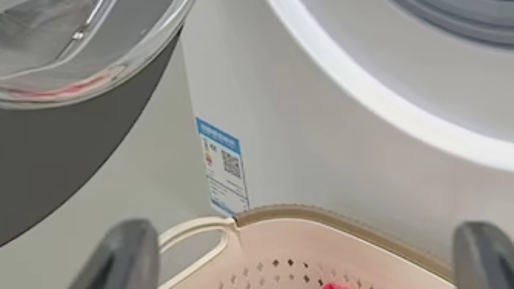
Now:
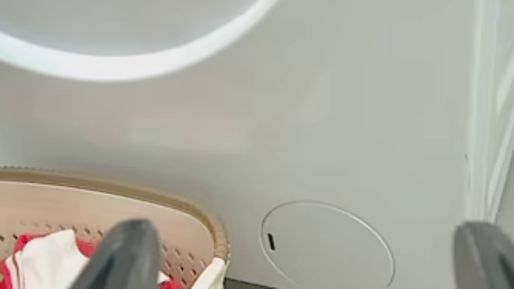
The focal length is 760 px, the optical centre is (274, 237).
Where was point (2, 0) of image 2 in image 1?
[382, 44]
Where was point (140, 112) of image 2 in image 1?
[504, 204]
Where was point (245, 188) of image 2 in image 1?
out of view
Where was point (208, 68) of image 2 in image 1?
out of view
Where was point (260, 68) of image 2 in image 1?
out of view
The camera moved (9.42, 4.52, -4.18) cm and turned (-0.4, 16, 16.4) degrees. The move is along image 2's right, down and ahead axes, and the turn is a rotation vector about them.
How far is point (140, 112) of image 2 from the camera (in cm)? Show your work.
In image 1: (504, 204)
Lens distortion: small
With the camera's turn undone = (504, 204) rotated by (0.4, -16, -16.4) degrees = (270, 169)
Shift in x = 270 - 140 = 130 px
Pixels from centre = 270 - 274 = -4 px
Depth = (focal length * move right - pixels from centre * move ahead) / shift = (760 * 9.42 - (-4) * (-4.18)) / 130 = (7159.2 - 16.72) / 130 = 7142.48 / 130 = 54.9 cm
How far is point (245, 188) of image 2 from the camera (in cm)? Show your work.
In image 1: out of view, so can't triangulate
Depth: about 56.4 cm
